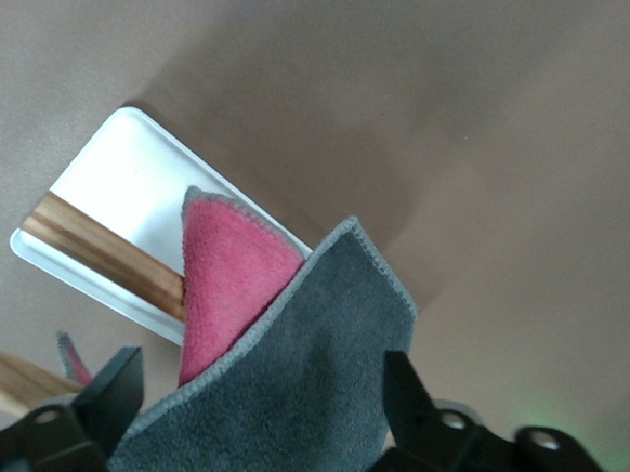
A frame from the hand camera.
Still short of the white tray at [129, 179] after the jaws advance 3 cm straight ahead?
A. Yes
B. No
A
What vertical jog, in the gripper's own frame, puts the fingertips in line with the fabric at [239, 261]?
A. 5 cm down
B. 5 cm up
B
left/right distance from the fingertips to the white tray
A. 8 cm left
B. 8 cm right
A
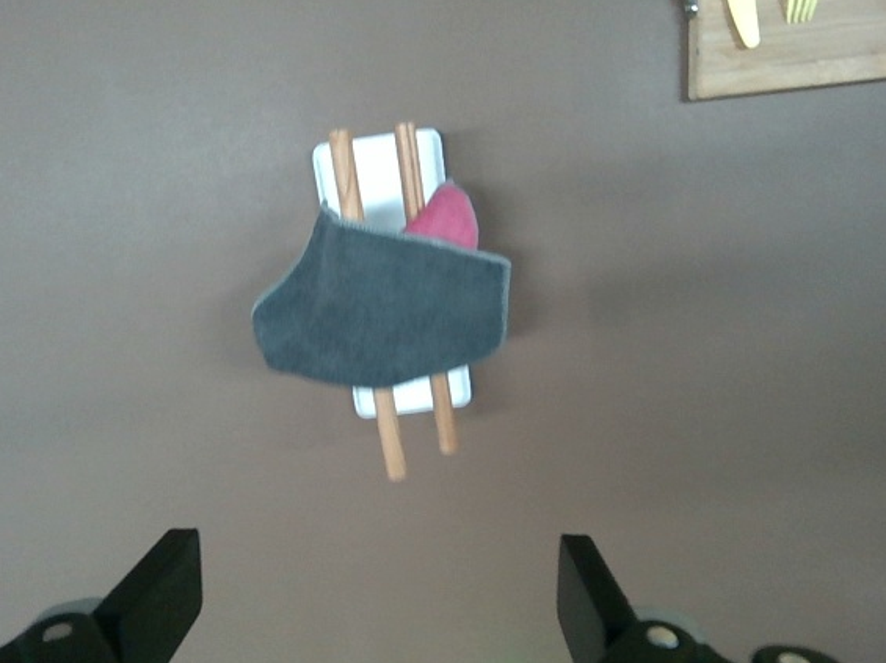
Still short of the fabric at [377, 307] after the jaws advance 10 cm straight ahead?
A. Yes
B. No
A
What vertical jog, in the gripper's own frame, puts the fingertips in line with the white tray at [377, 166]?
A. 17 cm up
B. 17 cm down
A
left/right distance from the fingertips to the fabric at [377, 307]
2 cm left
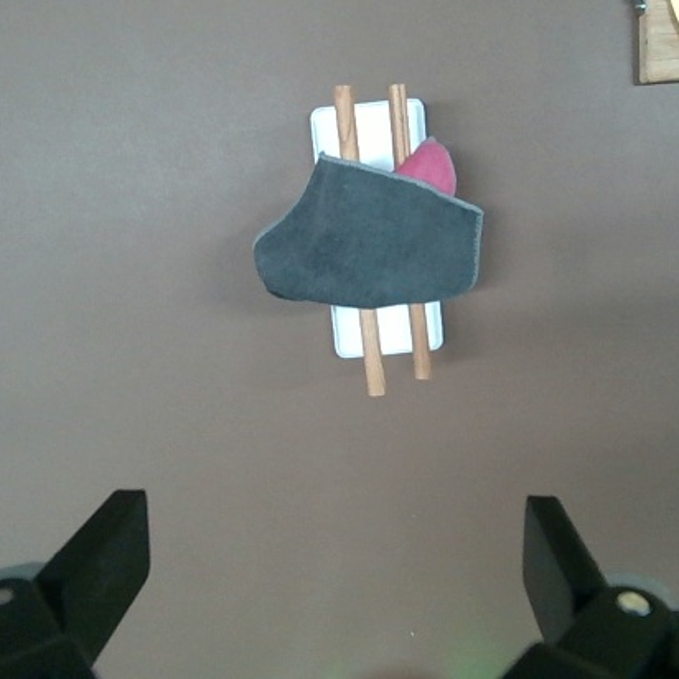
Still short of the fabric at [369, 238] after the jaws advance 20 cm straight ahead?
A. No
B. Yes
B
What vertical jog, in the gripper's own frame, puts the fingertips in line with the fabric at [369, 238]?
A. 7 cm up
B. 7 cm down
A
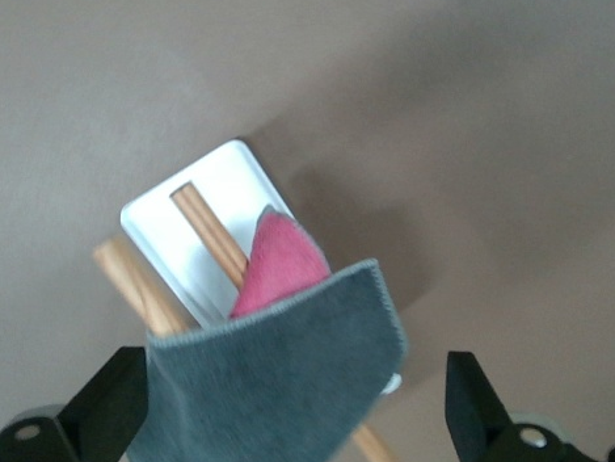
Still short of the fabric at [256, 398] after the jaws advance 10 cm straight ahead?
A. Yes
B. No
B
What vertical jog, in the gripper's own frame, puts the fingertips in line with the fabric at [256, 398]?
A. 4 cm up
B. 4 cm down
B
